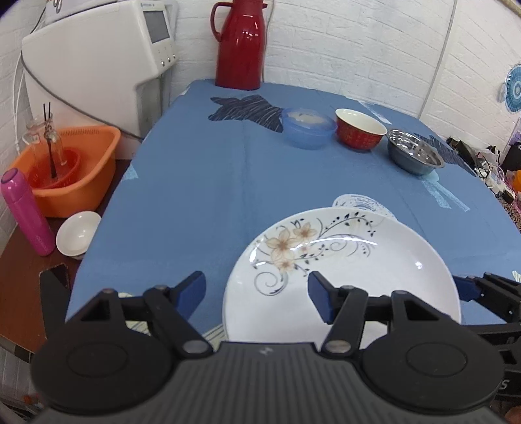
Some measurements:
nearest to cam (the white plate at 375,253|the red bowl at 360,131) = white plate
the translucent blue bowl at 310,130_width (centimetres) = 8.7
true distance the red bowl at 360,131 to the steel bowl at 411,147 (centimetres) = 16.0
